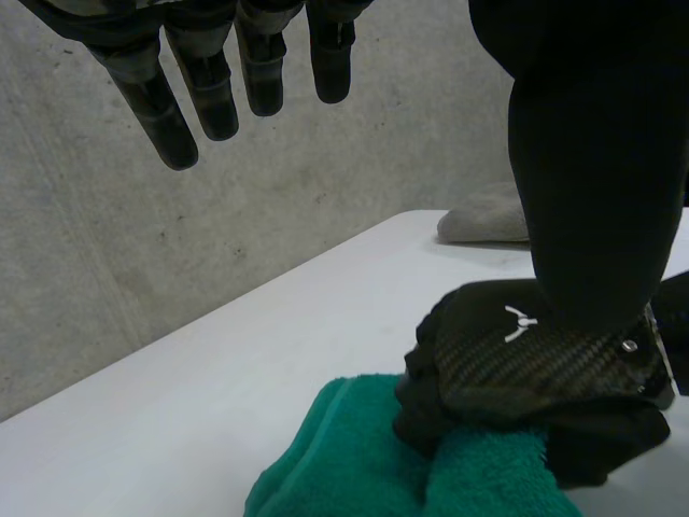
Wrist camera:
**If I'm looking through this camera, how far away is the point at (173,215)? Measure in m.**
0.675

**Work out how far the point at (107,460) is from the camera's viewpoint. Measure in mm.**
411

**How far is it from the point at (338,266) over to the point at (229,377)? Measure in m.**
0.326

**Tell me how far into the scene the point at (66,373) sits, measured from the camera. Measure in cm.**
59.7

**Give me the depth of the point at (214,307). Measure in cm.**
73.5

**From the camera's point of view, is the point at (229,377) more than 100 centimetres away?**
no

